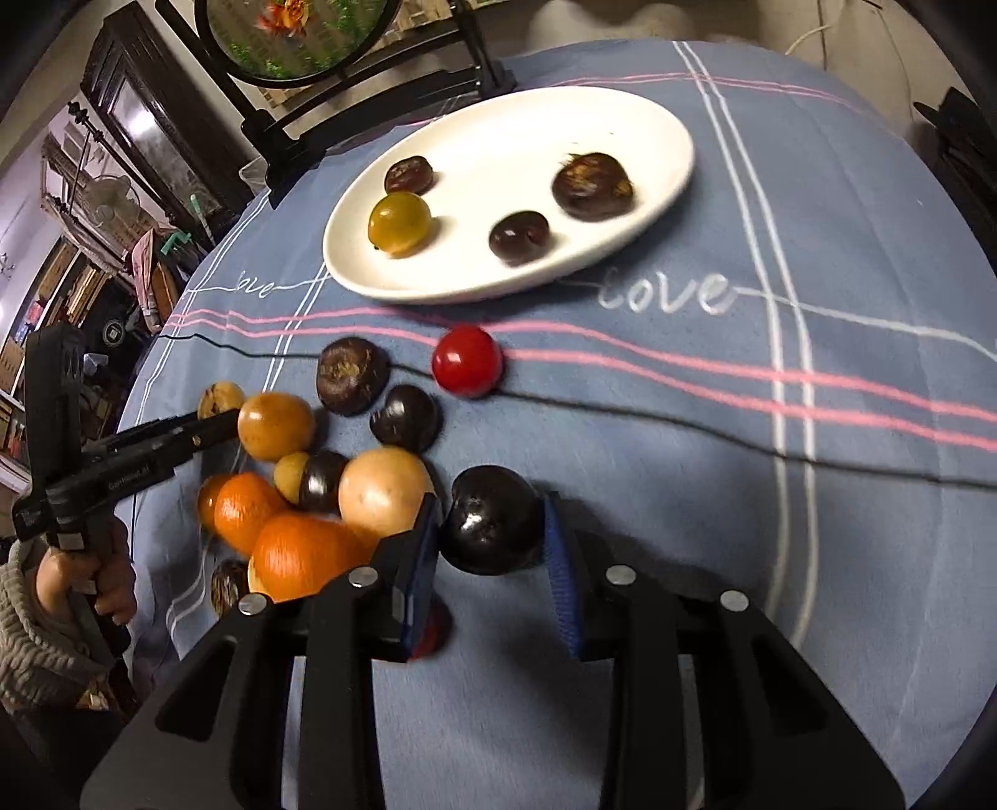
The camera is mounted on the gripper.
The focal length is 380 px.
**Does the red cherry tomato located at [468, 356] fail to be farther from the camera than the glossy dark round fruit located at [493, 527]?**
no

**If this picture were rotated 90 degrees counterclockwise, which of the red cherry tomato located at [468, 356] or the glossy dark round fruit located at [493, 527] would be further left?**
the red cherry tomato

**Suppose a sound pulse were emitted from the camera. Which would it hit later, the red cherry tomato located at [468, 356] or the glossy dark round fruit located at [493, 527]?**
the red cherry tomato

